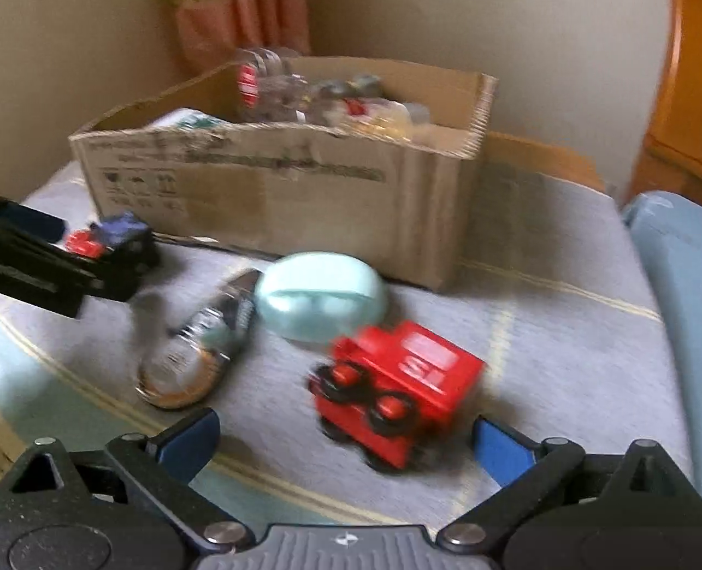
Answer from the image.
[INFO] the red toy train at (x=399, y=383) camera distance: 13 cm
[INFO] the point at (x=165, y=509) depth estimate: 6 cm
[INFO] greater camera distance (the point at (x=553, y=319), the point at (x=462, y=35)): The point at (x=462, y=35)
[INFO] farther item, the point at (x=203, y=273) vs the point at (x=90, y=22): The point at (x=90, y=22)
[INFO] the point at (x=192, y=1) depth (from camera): 55 cm
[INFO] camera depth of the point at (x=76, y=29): 45 cm
